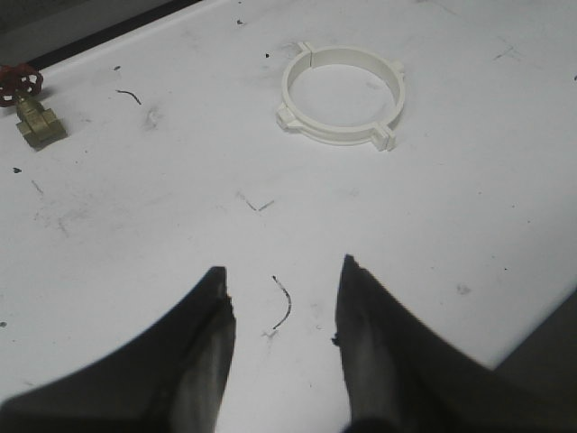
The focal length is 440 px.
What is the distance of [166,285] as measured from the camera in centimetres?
35.1

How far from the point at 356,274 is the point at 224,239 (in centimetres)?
26.9

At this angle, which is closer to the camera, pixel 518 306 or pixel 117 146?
pixel 518 306

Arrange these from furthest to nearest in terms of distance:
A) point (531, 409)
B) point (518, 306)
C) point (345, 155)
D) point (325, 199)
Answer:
point (345, 155) > point (325, 199) > point (518, 306) > point (531, 409)

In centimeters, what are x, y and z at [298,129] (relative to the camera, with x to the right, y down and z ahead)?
(0.9, -6.5, 42.9)

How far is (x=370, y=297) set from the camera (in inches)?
4.00

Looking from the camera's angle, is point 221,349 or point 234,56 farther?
point 234,56

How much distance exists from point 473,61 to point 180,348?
493 millimetres

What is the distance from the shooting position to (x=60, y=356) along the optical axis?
323 mm

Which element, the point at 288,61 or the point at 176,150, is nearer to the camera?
the point at 176,150

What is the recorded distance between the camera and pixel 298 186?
400mm

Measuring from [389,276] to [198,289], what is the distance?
0.893 ft

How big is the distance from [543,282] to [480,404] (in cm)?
33.8

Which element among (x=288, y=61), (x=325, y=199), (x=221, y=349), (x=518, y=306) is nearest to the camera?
(x=221, y=349)

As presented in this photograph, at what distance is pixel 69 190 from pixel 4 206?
55 millimetres

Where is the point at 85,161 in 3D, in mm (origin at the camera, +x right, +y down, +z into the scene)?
(-190, -33, 414)

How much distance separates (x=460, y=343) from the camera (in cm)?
32.7

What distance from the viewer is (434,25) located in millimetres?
516

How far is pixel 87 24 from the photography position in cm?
48.2

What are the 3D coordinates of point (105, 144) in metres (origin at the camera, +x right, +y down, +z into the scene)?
(-0.175, -0.049, 0.425)

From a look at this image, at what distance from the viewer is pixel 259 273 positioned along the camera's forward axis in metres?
0.356

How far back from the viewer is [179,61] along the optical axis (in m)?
0.484

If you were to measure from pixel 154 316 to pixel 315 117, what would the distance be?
0.238m
